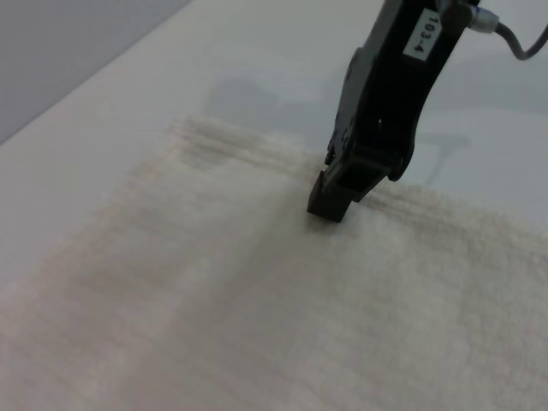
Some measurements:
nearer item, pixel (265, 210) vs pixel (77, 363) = pixel (77, 363)
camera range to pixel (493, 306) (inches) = 9.3
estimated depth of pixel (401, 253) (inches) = 10.4
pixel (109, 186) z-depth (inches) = 12.9
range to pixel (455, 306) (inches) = 9.4
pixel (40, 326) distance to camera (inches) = 10.3
